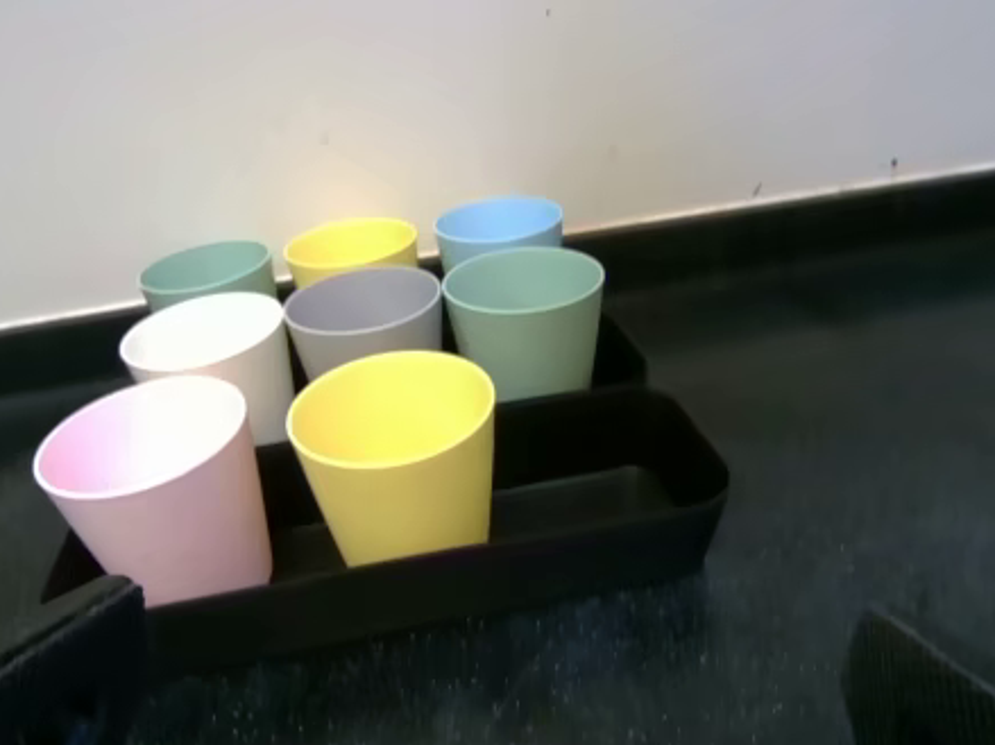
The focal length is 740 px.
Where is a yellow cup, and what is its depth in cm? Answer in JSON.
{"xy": [390, 417], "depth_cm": 32.1}
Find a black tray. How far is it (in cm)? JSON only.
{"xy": [613, 476], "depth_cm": 36.2}
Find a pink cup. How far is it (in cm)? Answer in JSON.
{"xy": [193, 542], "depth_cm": 26.7}
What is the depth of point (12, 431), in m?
0.48
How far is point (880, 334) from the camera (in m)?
0.46
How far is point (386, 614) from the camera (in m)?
0.29
